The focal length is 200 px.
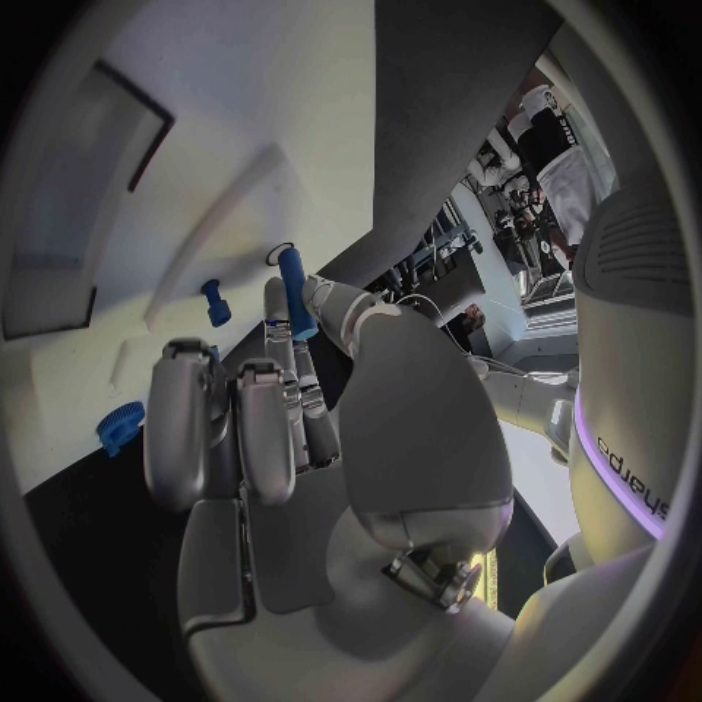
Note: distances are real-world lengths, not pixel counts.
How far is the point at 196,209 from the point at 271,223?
4.2 cm

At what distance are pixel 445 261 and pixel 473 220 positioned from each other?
1.772 meters

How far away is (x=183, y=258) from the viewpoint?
7.0 centimetres

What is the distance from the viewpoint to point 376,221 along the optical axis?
214 millimetres

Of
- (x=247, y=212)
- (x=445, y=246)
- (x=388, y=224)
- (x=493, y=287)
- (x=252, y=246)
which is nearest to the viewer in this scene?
(x=247, y=212)

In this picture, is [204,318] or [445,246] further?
[445,246]

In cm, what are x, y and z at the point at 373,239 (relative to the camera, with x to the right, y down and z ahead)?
(4.0, -12.7, 26.2)

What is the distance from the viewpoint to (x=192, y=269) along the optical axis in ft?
0.254

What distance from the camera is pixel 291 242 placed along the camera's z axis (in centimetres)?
12.6

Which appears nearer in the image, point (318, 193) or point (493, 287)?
point (318, 193)

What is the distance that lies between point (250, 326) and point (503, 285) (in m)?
3.370

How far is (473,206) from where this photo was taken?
223.8 centimetres

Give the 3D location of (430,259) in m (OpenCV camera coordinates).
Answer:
(0.634, -0.542, 1.328)

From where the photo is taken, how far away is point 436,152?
0.138 meters

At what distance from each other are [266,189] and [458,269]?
1553 millimetres

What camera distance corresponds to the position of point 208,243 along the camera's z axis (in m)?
0.073

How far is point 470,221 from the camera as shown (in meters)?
2.283

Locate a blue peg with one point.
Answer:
(291, 287)
